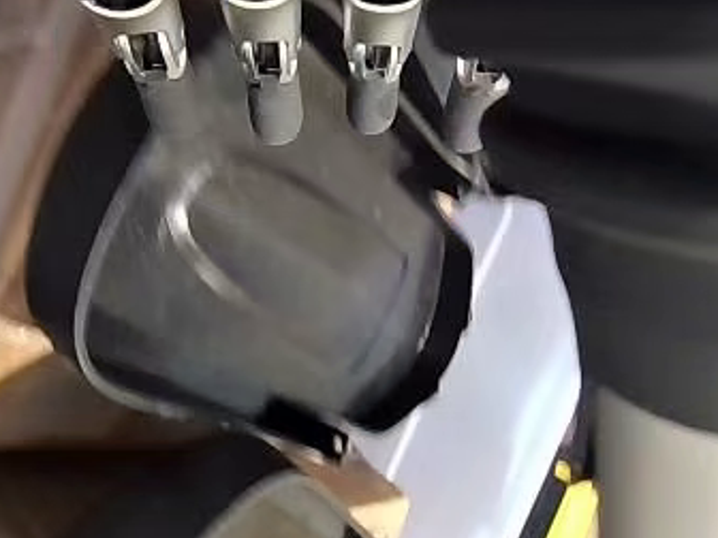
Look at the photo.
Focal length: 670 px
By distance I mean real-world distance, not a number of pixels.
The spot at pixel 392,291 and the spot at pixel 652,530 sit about 372 mm from each other.
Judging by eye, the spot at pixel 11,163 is 273 mm from the camera.
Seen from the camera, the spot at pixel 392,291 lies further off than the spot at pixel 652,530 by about 371 mm.
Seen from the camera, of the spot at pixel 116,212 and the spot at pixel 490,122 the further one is the spot at pixel 116,212.
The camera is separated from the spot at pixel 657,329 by 60 mm.
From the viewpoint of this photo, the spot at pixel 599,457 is 74 mm away.
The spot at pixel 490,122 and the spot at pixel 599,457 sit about 38 mm from each other.
